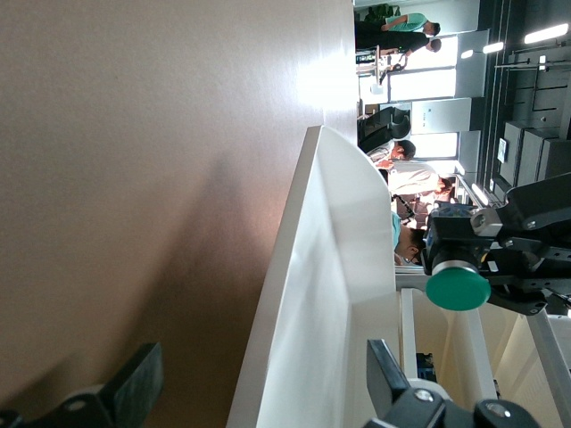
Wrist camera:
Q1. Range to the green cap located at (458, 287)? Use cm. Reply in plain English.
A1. It's about 31 cm away.

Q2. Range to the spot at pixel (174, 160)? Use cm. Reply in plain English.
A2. It's about 21 cm away.

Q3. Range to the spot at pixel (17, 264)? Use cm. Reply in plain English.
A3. It's about 12 cm away.

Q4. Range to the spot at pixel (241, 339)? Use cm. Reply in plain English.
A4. It's about 31 cm away.

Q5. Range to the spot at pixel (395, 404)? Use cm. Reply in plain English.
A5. It's about 10 cm away.

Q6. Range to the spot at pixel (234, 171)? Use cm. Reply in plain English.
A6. It's about 29 cm away.

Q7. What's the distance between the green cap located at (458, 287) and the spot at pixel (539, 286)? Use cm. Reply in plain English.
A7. Just about 8 cm.

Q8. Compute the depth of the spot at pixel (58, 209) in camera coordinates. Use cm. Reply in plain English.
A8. I'd estimate 13 cm.

